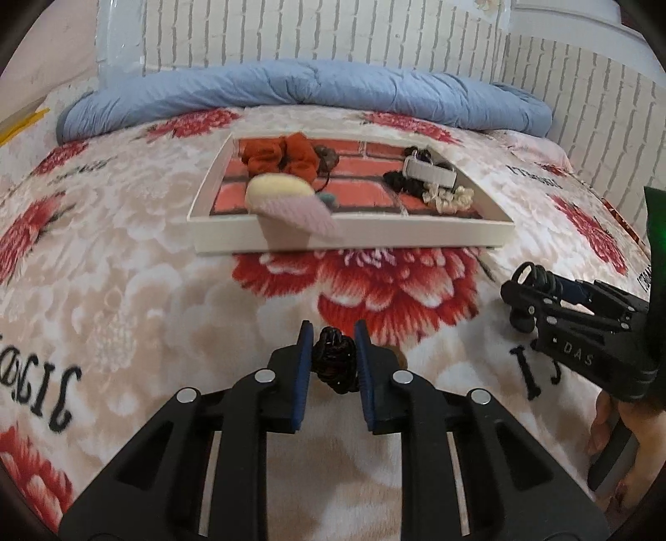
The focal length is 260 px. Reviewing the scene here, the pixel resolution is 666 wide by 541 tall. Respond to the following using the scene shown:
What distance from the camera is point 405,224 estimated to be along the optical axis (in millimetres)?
206

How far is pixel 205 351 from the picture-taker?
13.9 centimetres

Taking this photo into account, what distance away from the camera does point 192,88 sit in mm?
542

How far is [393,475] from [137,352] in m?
0.17

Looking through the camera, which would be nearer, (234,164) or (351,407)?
(351,407)

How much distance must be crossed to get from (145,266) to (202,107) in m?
0.66

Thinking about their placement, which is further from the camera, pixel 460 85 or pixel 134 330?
pixel 460 85

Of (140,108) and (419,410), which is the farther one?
(140,108)

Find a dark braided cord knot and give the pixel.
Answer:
(335,362)

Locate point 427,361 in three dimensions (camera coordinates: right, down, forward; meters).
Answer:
(0.062, 0.063, 0.153)

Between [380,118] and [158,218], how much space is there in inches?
24.52

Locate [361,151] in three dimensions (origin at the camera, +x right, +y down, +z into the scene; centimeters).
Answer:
(4.7, -18.4, 38.8)

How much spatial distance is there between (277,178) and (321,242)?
2.43 inches

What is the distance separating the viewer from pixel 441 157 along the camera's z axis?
1.195ft

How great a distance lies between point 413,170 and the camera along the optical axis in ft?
0.95

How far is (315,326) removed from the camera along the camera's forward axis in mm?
164

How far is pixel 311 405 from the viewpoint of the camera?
0.411ft

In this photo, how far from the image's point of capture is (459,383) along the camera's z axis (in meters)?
0.14
